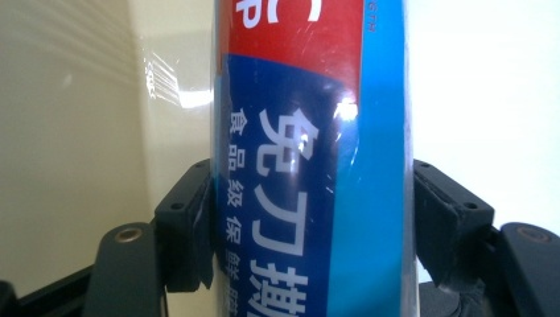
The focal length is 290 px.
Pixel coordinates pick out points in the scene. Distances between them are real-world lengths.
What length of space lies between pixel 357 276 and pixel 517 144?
13.51 inches

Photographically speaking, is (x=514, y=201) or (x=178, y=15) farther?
(x=514, y=201)

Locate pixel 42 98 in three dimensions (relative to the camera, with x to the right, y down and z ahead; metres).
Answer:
(-0.118, -0.030, 0.142)

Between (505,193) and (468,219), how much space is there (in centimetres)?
31.6

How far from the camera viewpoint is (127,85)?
0.722ft

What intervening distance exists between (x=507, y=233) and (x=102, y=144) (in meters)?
0.213

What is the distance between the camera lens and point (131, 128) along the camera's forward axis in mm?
224

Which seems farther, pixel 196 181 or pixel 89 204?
pixel 89 204

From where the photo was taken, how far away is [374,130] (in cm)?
6.2

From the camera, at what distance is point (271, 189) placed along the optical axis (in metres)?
0.064

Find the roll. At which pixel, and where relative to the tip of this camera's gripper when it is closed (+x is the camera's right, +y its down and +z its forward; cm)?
(311,164), offset (-0.4, -0.5, -5.1)

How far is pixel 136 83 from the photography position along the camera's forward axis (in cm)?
23.3

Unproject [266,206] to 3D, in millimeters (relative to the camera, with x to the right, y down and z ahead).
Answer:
(-3, 11, 65)

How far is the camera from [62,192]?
0.511 ft

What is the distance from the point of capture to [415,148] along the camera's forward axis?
0.288 m

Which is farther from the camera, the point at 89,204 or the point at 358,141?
the point at 89,204

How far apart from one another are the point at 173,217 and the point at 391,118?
0.055 meters

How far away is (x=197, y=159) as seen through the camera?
0.829ft
